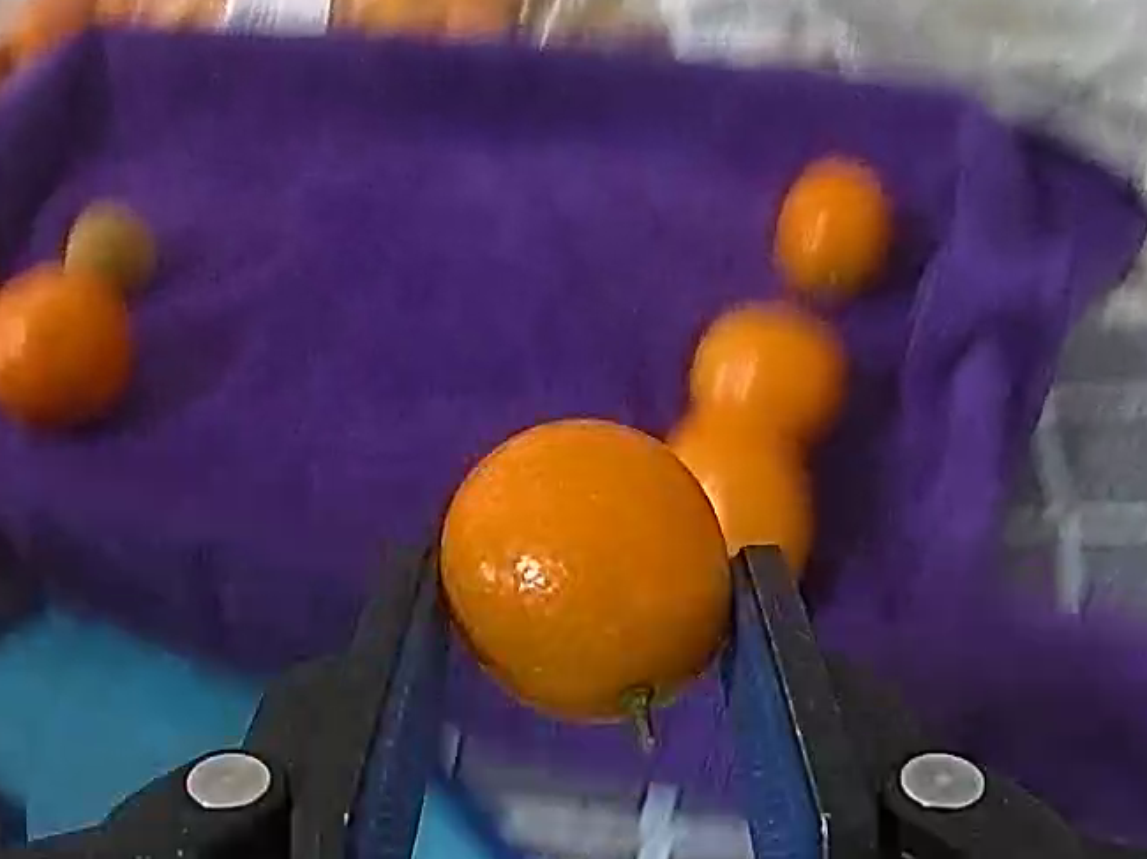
<question>In the real world, how wide is the small orange @ column 832, row 217? Answer in cm. A rough figure will do.</question>
<answer>3 cm</answer>
<question>What's the camera depth reading for the purple cloth @ column 420, row 256? Answer in cm. A rough figure will do.</question>
<answer>31 cm</answer>
<question>How far into the scene is the small orange @ column 832, row 217, counting from the camera? Answer in cm. A rough figure will do.</question>
<answer>28 cm</answer>
